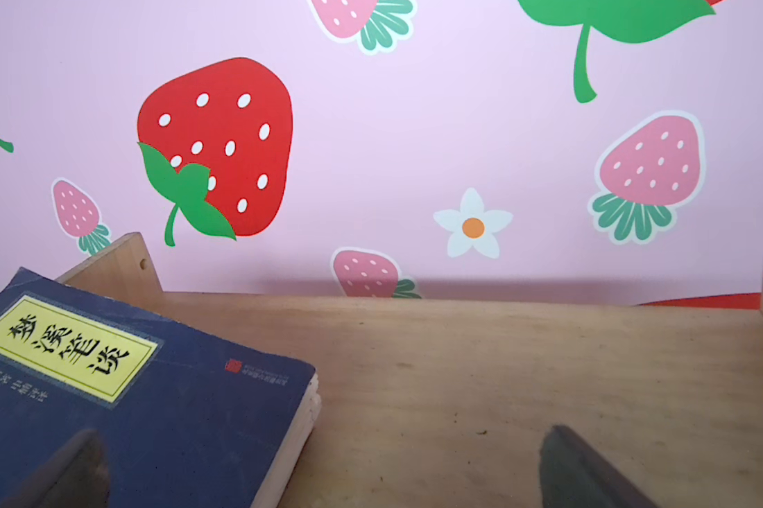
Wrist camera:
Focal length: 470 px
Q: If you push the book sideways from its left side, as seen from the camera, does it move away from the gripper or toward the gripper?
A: toward the gripper
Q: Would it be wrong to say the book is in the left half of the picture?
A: no
